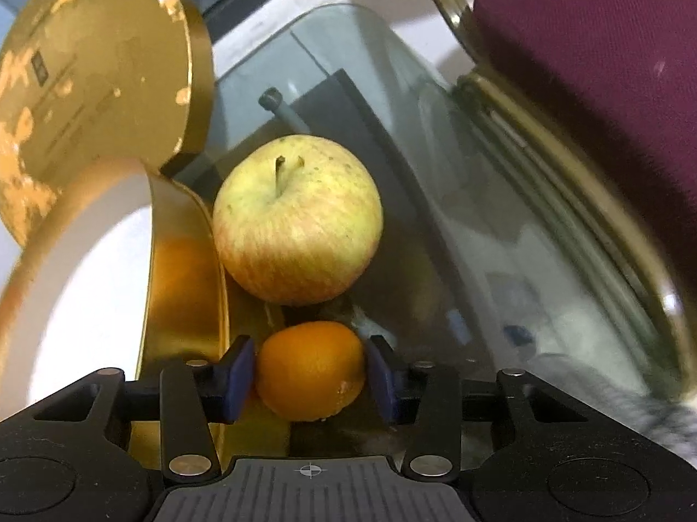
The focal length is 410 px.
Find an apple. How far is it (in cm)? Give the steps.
Position in the image: (298, 209)
Edges: (237, 282), (358, 160)
Apparent size = sqrt((358 - 237)^2 + (282 - 160)^2) = 172 px
True size ≈ 7.2 cm
Distance from the camera = focal length * true size / apparent size = 410 * 7.2 / 172 = 17.2 cm
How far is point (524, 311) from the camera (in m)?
0.177
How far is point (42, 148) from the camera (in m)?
0.368
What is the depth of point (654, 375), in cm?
12.5
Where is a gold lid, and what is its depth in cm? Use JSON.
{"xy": [104, 66], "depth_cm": 32.6}
